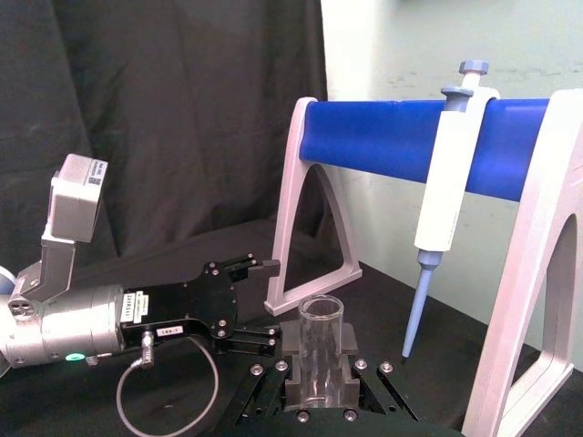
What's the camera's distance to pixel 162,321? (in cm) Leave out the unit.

29.9

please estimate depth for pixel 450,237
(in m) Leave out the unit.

0.270

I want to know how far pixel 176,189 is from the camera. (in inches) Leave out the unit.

28.5

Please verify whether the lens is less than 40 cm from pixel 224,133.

no

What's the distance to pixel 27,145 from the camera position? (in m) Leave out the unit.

0.571

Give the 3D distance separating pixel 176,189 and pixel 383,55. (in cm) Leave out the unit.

54.8

